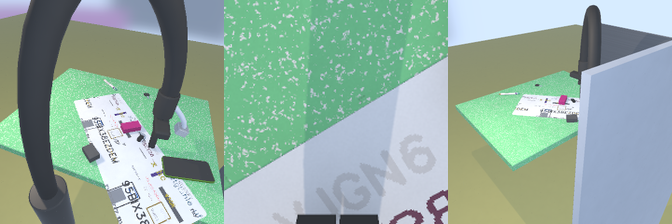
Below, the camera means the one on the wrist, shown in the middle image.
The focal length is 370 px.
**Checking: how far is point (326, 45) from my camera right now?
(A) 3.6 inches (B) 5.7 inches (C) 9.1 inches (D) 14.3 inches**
A

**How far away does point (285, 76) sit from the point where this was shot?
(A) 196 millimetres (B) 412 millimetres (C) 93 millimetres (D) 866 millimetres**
C

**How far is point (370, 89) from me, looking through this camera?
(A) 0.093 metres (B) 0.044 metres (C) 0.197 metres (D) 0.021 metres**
A

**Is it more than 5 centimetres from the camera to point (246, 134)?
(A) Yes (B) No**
A

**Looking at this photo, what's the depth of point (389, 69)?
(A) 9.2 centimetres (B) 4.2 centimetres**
A

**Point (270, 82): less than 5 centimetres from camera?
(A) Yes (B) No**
B

